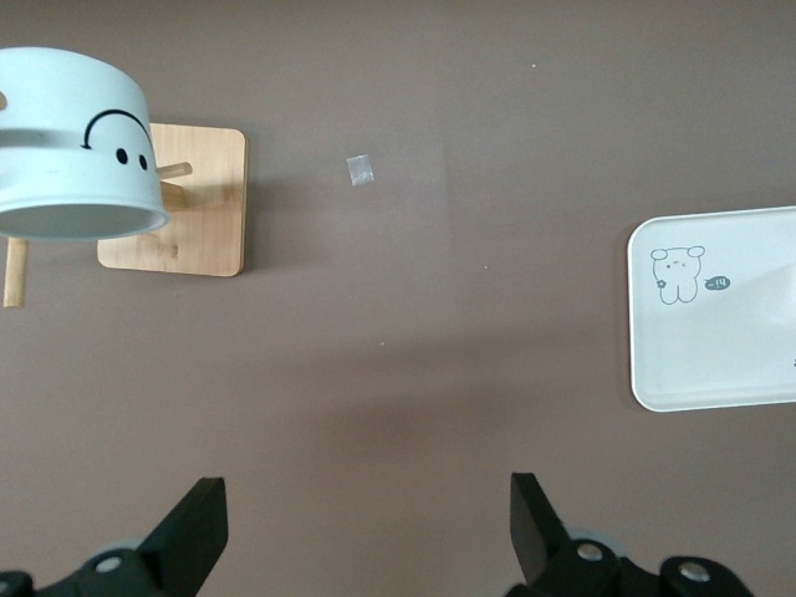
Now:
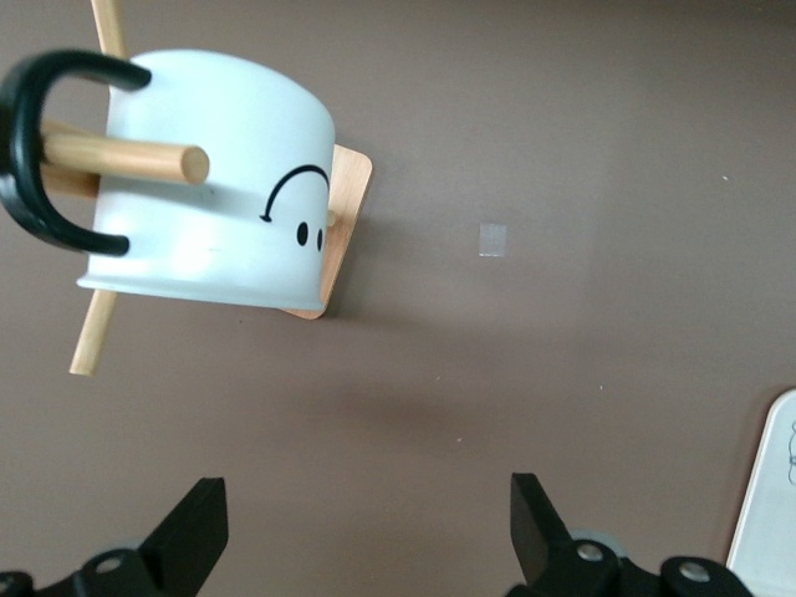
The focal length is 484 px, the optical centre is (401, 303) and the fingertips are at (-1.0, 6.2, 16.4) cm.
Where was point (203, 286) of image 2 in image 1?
[50, 196]
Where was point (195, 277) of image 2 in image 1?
[44, 192]
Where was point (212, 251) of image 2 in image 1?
[51, 173]
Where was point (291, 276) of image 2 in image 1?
[120, 183]
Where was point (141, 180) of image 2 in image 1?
out of view
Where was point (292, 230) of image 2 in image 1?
[112, 153]
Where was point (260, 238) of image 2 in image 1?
[85, 159]
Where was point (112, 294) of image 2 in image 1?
[21, 244]
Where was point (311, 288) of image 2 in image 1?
[144, 193]
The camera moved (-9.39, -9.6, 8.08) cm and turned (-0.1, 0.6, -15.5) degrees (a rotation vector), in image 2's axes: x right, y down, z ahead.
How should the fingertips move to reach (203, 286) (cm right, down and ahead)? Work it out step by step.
Match in image 1: (50, 196)
Lens distortion: small
Without the rotation = (50, 196) rotated by (0.1, -0.6, 15.5) degrees = (84, 103)
Shift in y = 103 - 286 = -183 px
Pixels from centre = 103 - 303 = -200 px
Depth = (focal length × move down - pixels from centre × move ahead) / shift = (484 × (-9.6) - (-200) × 8.08) / (-183) = (-4646.4 - (-1616)) / (-183) = -3030.4 / (-183) = 16.6 cm
Right of the camera = (x - centre x) × depth / focal length = (203 - 401) × 16.6 / 484 = -6.8 cm
Down from the camera = (y - centre y) × depth / focal length = (286 - 303) × 16.6 / 484 = -0.6 cm
Offset = (right, down, depth) - fingertips = (-6.8, -0.6, 16.6) - (-1.0, 6.2, 16.4) = (-5.8, -6.8, 0.2) cm
Between the fingers? no
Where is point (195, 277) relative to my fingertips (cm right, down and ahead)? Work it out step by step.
Match in image 1: (44, 192)
Lens distortion: small
Without the rotation = (44, 192) rotated by (0.1, -0.6, 15.5) degrees = (79, 97)
Shift in y = 97 - 277 = -180 px
Pixels from centre = 97 - 303 = -206 px
Depth = (focal length × move down - pixels from centre × move ahead) / shift = (484 × (-9.6) - (-206) × 8.08) / (-180) = (-4646.4 - (-1664.48)) / (-180) = -2981.92 / (-180) = 16.6 cm
Right of the camera = (x - centre x) × depth / focal length = (195 - 401) × 16.6 / 484 = -7.1 cm
Down from the camera = (y - centre y) × depth / focal length = (277 - 303) × 16.6 / 484 = -0.9 cm
Offset = (right, down, depth) - fingertips = (-7.1, -0.9, 16.6) - (-1.0, 6.2, 16.4) = (-6.1, -7.1, 0.2) cm
Between the fingers? no
